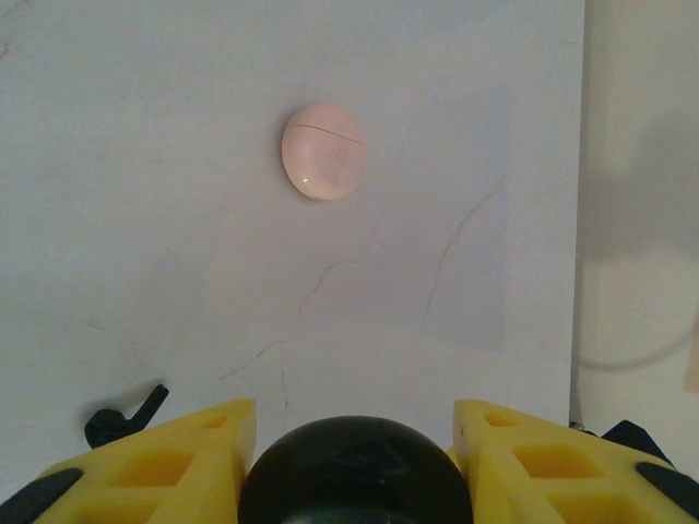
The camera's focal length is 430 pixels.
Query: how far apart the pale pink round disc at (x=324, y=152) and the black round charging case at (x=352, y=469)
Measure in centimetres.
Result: approx. 17 cm
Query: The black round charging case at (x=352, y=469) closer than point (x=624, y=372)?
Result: yes
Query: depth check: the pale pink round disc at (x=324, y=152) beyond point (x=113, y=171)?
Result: yes
